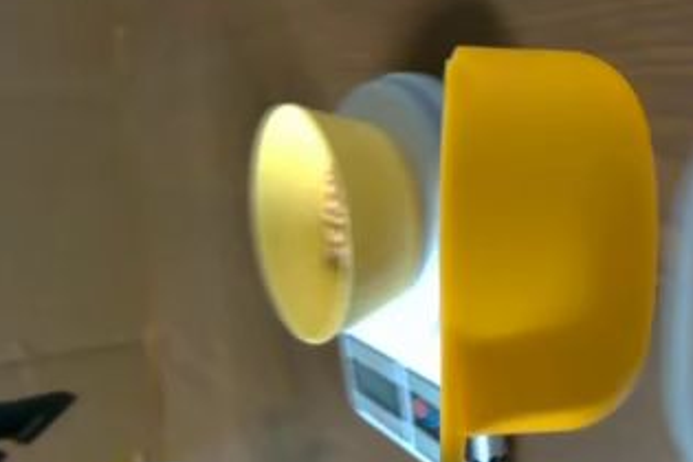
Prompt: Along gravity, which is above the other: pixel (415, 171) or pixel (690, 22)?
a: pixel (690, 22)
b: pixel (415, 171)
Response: b

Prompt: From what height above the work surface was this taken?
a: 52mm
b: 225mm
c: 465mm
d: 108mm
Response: b

